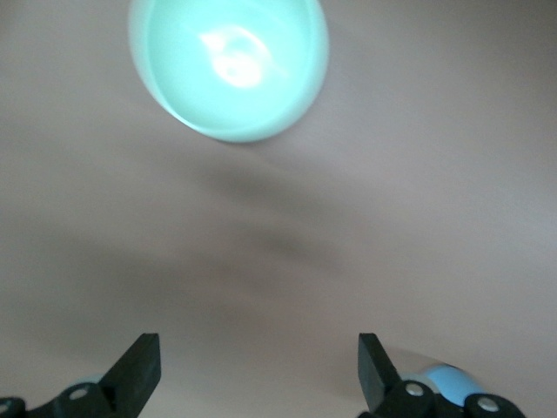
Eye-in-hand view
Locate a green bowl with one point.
(229, 65)
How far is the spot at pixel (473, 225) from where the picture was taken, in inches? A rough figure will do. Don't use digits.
Fourteen inches.
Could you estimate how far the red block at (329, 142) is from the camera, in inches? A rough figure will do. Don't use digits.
Not found.
